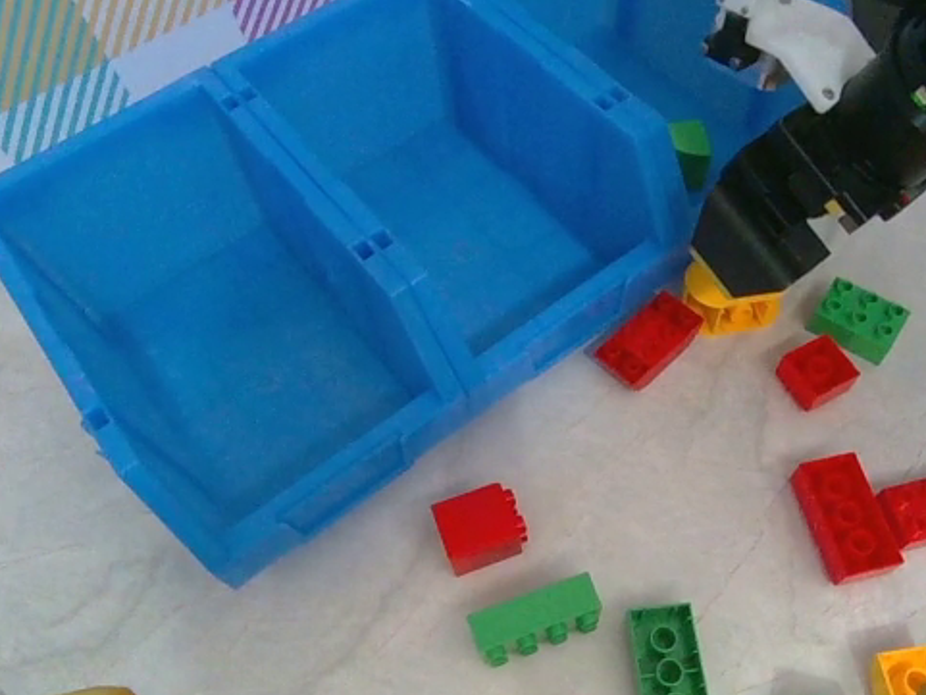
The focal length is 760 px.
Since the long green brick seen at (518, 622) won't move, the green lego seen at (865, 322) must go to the left in the image to meet it.
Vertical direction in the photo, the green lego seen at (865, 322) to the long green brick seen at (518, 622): down.
